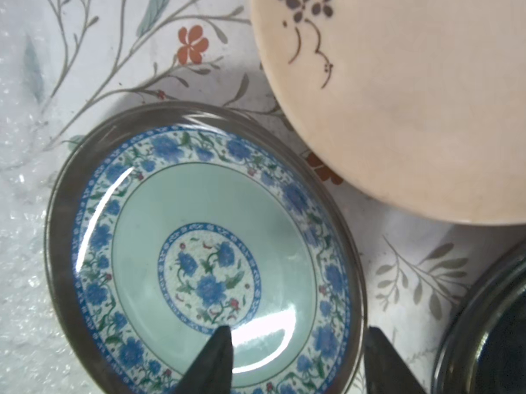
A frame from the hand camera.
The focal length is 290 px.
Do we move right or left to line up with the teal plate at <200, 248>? left
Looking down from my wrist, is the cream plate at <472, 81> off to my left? no
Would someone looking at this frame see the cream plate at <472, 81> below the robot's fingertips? no
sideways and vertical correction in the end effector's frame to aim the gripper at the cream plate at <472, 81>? right 6.1 cm / up 7.1 cm
